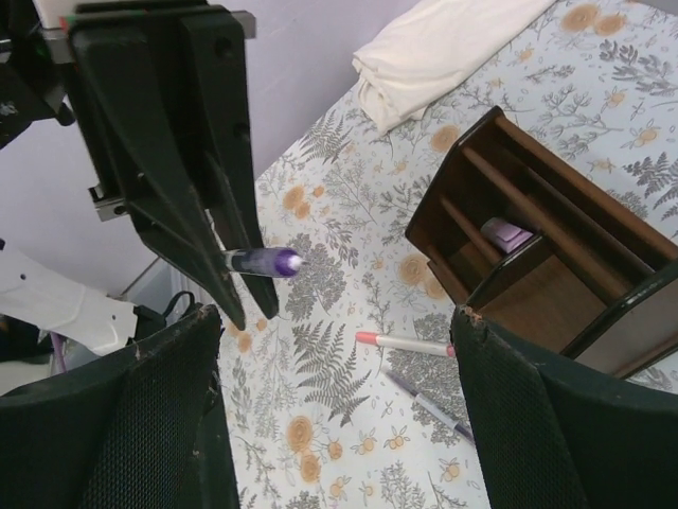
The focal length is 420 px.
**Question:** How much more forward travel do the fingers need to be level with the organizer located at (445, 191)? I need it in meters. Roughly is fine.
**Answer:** The fingertips would draw level with the organizer located at (445, 191) after a forward move of 0.21 m.

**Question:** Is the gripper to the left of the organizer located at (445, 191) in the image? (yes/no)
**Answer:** Yes.

